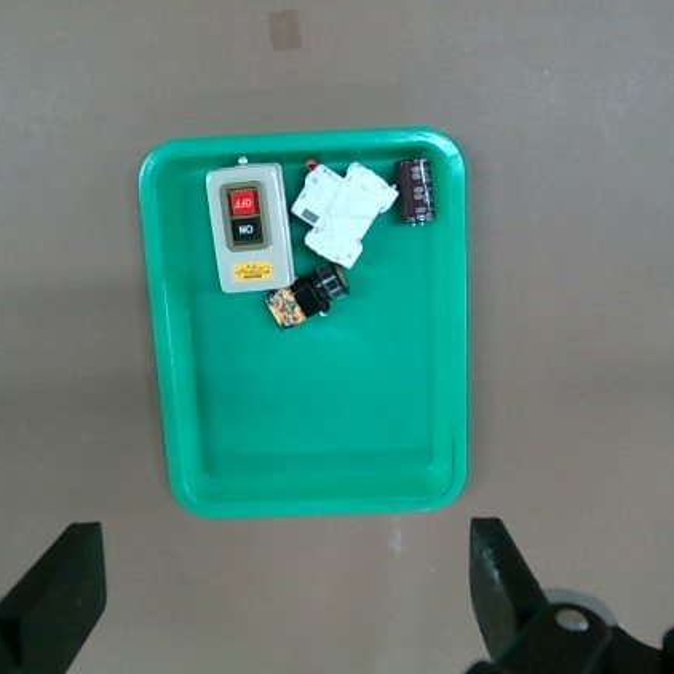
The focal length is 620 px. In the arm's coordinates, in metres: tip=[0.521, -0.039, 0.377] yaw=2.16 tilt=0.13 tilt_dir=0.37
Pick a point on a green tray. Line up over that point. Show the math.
Green tray: at (309, 436)
Going straight down, the gripper lands at: (328, 282)
Error right in the image ≈ -0.022 m
Error up in the image ≈ -0.150 m
Image right, in the arm's axes = (cos(yaw), sin(yaw)) = (cos(2.16), sin(2.16)) = (-0.556, 0.831)
Image up, in the arm's axes = (-sin(yaw), cos(yaw)) = (-0.831, -0.556)
Move = error right × image right + error up × image up = -0.022 × (-0.556, 0.831) + (-0.150) × (-0.831, -0.556) = (0.137, 0.065) m
Target = tip + move = (0.521, -0.039) + (0.137, 0.065) = (0.658, 0.026) m
Distance to move = √(0.137² + 0.065²) = 0.152 m
Already lined up (within 0.02 m)? 0.152 ≥ 0.02, so no
